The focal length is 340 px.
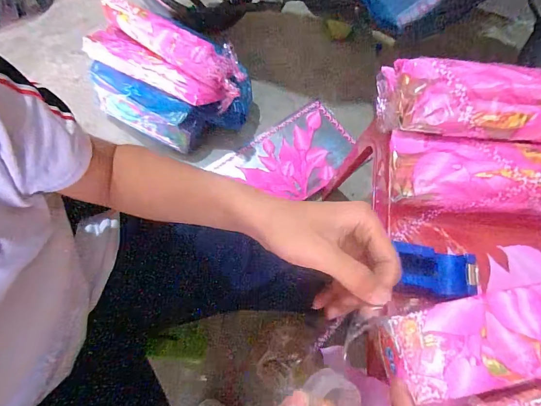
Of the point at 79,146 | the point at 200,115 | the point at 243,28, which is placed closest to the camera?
the point at 79,146

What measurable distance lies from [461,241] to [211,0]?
3.378ft

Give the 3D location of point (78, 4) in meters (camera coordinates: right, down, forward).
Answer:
(-0.707, -0.733, 1.269)

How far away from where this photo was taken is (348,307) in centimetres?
26.7

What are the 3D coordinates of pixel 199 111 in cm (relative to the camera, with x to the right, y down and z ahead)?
(-19.6, -25.2, 95.1)

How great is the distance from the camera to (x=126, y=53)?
921 millimetres

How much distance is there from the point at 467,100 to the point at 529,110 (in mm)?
69

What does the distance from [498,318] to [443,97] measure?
0.833ft

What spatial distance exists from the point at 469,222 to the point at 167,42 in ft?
2.63

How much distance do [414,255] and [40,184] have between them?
0.40 meters

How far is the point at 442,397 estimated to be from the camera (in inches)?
13.43

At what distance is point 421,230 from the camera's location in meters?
0.46

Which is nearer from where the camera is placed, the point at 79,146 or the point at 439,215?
the point at 79,146

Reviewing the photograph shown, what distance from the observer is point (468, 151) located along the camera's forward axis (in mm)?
421

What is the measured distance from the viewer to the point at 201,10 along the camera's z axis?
3.677ft

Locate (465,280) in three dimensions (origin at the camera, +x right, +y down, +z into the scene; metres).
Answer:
(0.224, 0.089, 0.393)

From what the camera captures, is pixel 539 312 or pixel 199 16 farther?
pixel 199 16

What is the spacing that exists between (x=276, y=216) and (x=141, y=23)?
84.4 centimetres

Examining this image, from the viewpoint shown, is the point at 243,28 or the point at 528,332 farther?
the point at 243,28

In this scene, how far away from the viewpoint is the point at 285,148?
1.05 metres

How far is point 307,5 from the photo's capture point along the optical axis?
3.188ft

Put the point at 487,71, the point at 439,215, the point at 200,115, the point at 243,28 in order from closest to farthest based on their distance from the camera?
the point at 487,71, the point at 439,215, the point at 200,115, the point at 243,28

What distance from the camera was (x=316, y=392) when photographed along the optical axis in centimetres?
23.4
